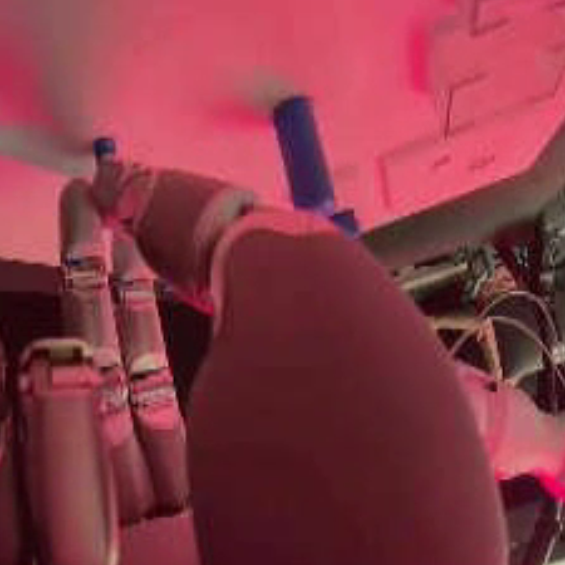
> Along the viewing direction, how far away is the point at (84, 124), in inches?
Estimated at 4.1 inches.
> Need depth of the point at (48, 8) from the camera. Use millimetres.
Roughly 62 millimetres from the viewpoint.
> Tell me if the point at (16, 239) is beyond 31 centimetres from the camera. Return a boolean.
False
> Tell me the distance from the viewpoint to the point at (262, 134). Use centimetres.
Roughly 15.4 centimetres from the viewpoint.
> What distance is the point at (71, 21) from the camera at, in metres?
Roughly 0.069 metres.
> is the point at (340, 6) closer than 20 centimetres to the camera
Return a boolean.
True
